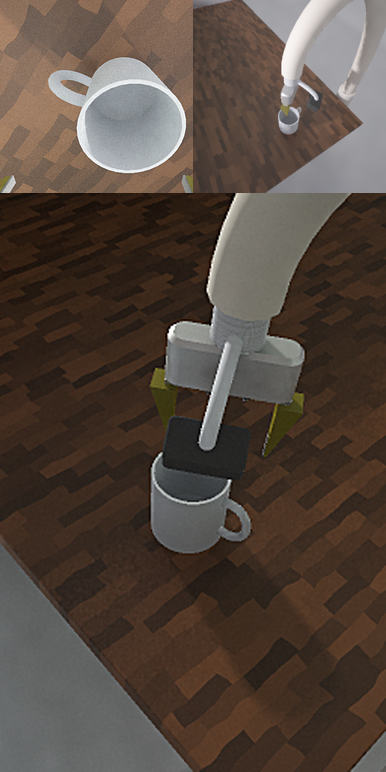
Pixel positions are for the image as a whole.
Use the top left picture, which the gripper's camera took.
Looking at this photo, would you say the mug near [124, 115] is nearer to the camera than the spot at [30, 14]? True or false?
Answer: false
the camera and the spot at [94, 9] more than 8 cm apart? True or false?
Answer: true
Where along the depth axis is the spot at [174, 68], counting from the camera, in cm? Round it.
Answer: 21
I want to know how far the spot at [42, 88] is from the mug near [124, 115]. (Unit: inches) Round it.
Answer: 4
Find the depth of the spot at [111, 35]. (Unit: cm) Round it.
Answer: 20
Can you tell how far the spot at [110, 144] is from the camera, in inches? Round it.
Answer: 7
